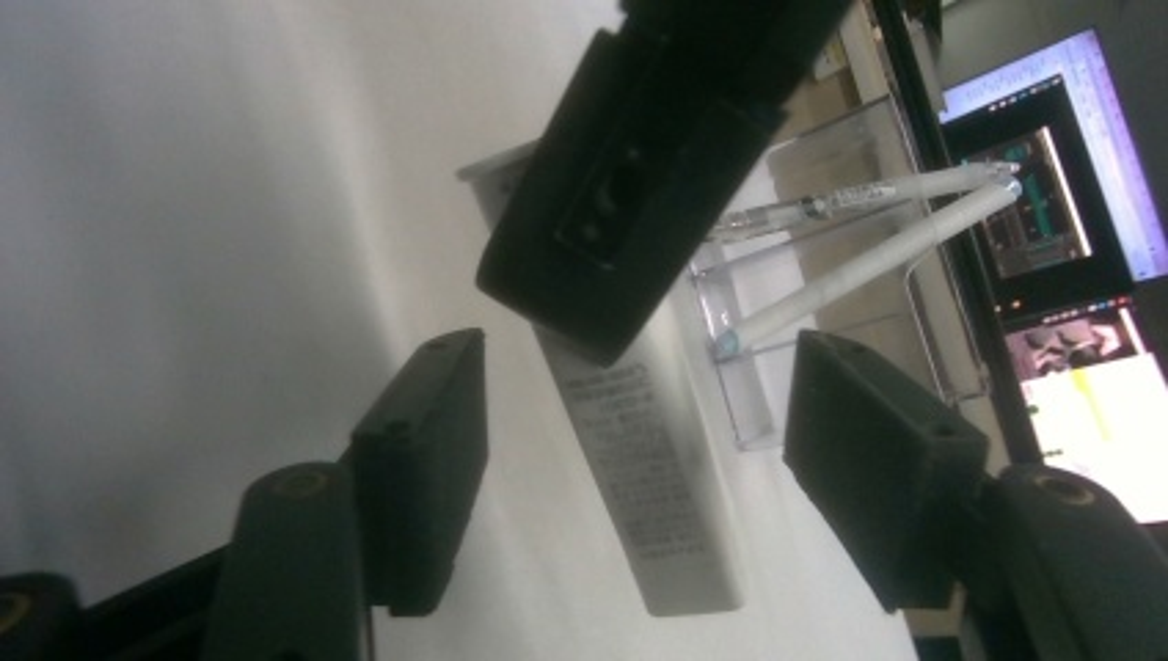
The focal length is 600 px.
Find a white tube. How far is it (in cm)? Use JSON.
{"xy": [995, 196], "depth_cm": 26.2}
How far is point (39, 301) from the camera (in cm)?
8.2
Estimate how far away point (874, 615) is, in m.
0.39
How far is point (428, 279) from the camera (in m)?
0.14
